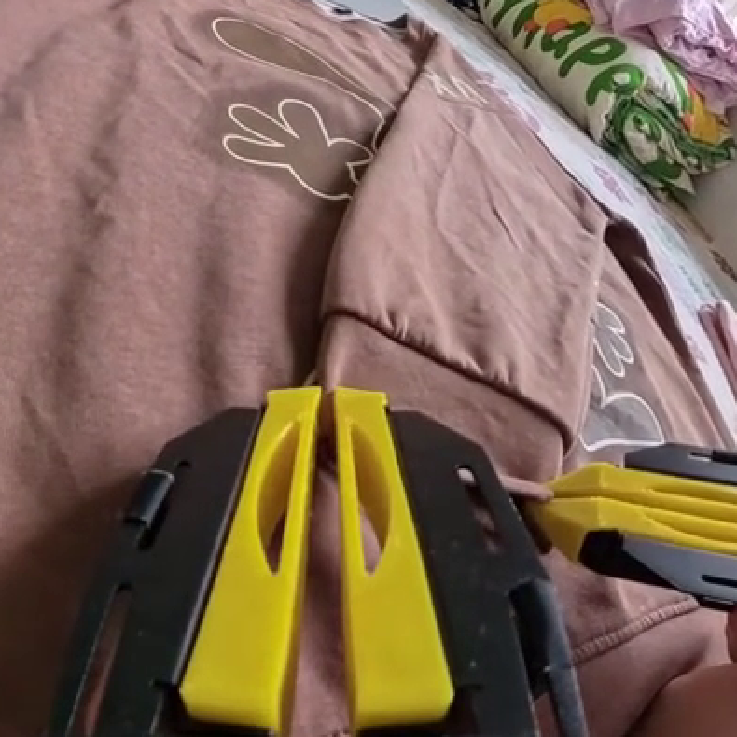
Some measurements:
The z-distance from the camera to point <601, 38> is 161.3 cm.
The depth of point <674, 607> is 31.4 cm.
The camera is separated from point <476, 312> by 39.2 cm.
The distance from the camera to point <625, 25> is 156.4 cm.
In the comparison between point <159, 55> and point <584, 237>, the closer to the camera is point <159, 55>.
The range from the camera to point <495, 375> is 35.3 cm.
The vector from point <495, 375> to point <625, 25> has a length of 194.4 cm.
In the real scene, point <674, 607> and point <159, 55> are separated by 60.2 cm, point to point.
